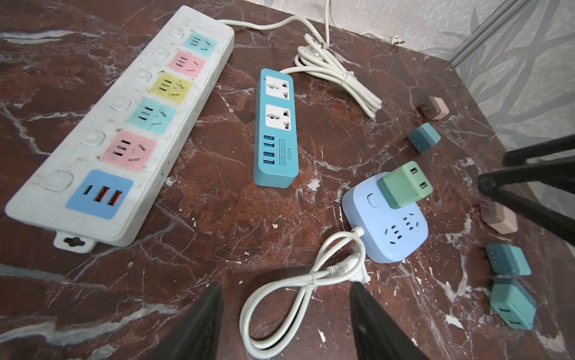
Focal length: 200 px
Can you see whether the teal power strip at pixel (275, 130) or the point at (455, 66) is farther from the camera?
The point at (455, 66).
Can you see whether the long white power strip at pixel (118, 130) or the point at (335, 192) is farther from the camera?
The point at (335, 192).
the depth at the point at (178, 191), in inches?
Around 8.5 in.
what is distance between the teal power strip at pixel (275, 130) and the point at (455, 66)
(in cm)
Around 72.8 cm.
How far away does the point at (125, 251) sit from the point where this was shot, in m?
Around 0.182 m.
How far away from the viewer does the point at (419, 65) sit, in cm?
Around 53.8 cm.
